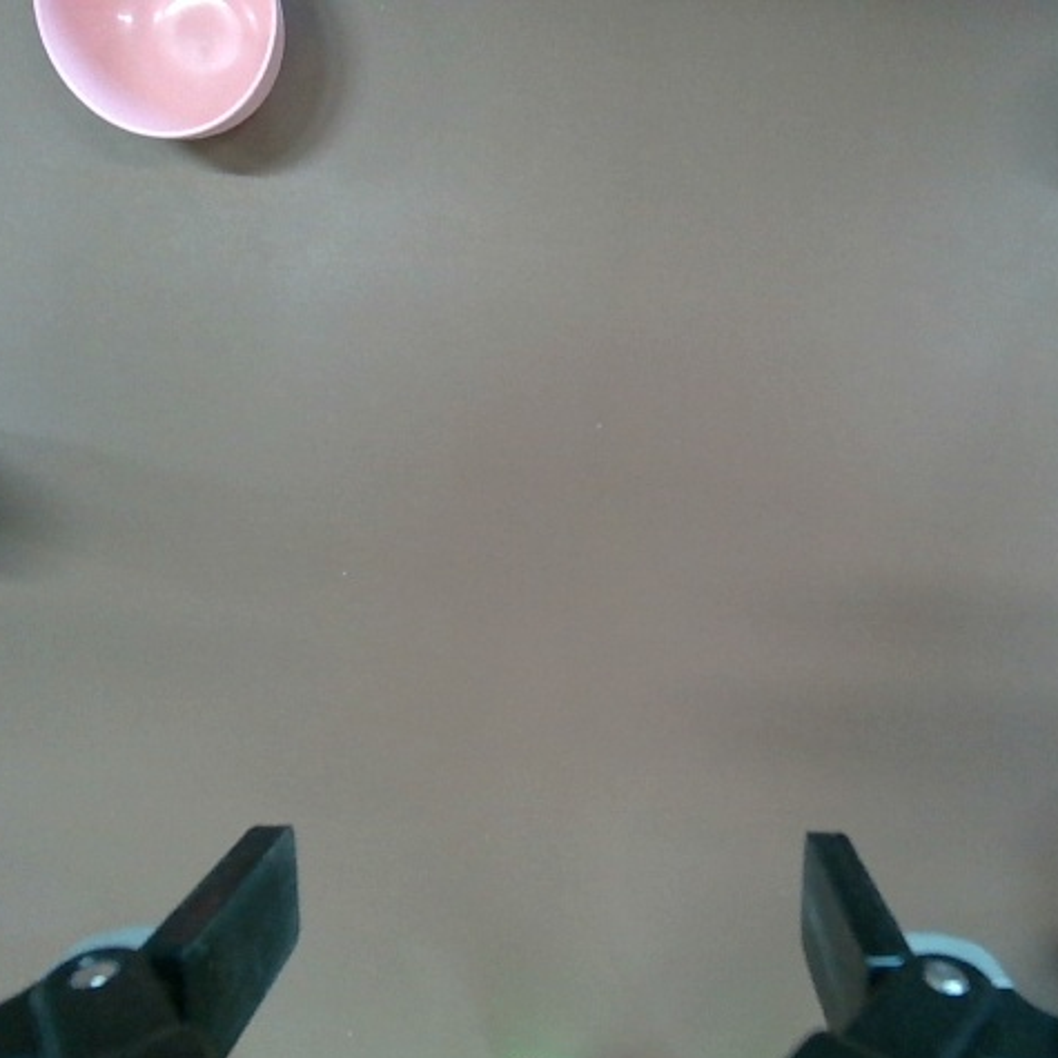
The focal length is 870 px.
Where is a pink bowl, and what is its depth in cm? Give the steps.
Pixel: (168, 67)
Edges: (56, 69), (277, 69)
Span in pixels = 277 − 56 = 221 px
Real span ≈ 12.5 cm
Distance from the camera = focal length × real span / span in pixels = 870 × 12.5 / 221 = 49.2 cm
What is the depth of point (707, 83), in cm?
52.8
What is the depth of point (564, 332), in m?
0.560
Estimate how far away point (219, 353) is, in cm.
56.8
